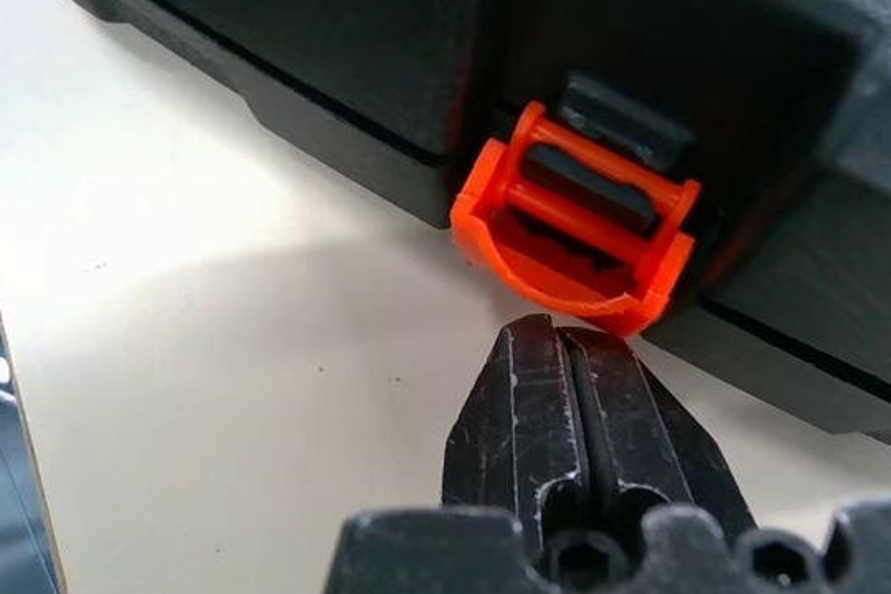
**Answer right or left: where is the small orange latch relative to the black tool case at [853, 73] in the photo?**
left

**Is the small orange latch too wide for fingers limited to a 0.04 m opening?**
no

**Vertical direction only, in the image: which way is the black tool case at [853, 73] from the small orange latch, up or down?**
up

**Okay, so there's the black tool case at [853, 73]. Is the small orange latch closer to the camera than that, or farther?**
farther

